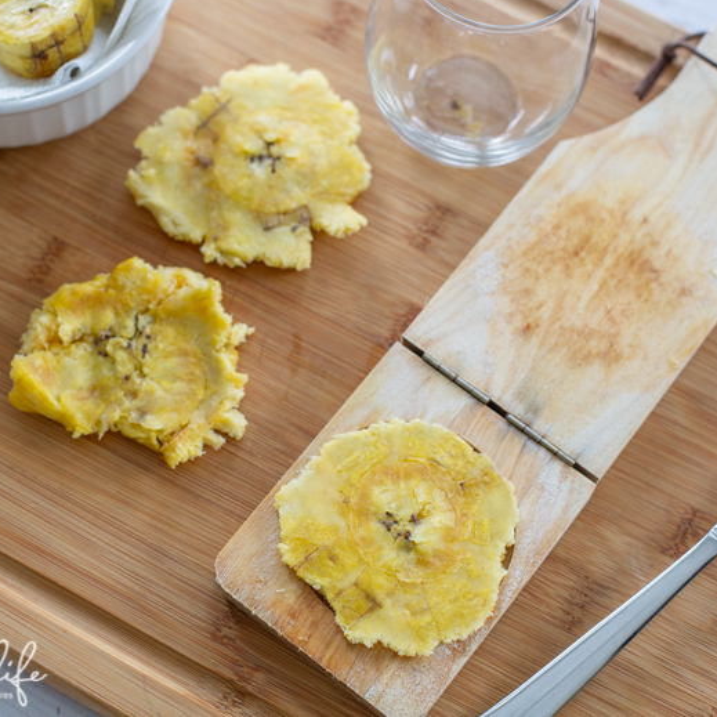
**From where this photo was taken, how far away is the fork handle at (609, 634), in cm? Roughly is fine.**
From the lens, the fork handle at (609, 634) is about 42 cm away.

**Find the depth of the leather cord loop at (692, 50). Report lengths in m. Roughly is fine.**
The leather cord loop at (692, 50) sits 0.48 m from the camera.

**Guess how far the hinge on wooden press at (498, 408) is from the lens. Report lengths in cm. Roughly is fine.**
Along the camera's viewing axis, the hinge on wooden press at (498, 408) is 44 cm out.

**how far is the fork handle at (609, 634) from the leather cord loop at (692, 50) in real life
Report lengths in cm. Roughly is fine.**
As the crow flies, the leather cord loop at (692, 50) to the fork handle at (609, 634) is 23 cm.

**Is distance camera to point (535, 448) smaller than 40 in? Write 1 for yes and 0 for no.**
1

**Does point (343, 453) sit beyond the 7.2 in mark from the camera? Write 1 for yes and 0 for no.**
1

